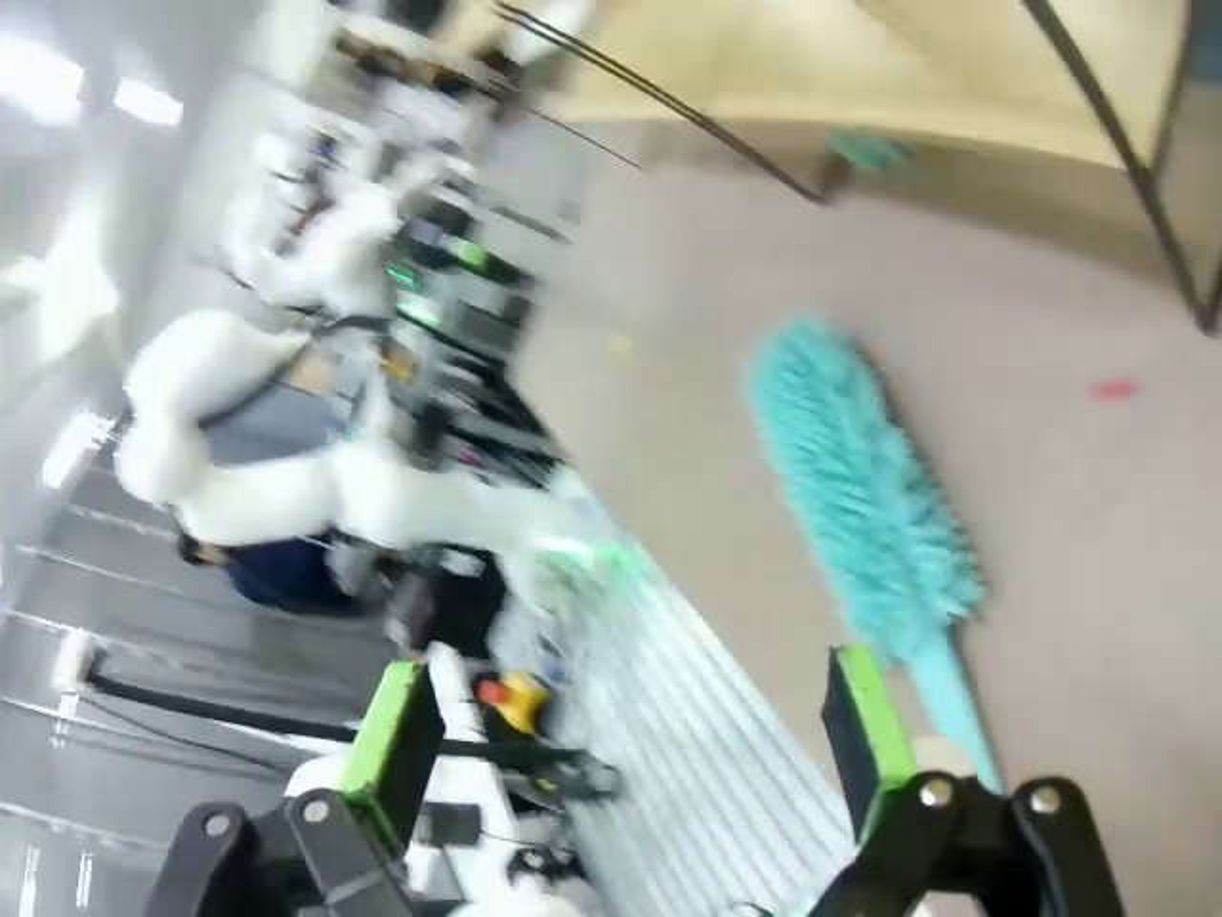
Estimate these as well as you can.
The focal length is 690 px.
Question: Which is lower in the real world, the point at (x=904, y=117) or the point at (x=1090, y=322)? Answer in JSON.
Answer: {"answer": "point at (x=1090, y=322)"}

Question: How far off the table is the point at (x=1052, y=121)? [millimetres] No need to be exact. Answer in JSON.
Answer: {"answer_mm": 161}

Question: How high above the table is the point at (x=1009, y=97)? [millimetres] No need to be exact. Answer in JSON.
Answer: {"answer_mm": 161}

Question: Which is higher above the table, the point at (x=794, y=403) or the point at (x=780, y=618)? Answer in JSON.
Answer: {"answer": "point at (x=794, y=403)"}

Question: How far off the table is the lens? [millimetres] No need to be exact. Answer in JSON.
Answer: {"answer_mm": 431}

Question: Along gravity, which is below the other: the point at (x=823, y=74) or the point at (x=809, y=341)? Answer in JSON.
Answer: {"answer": "point at (x=809, y=341)"}

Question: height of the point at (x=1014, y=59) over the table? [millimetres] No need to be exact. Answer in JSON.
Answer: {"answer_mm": 161}

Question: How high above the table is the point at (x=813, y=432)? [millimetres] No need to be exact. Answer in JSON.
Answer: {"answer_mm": 31}

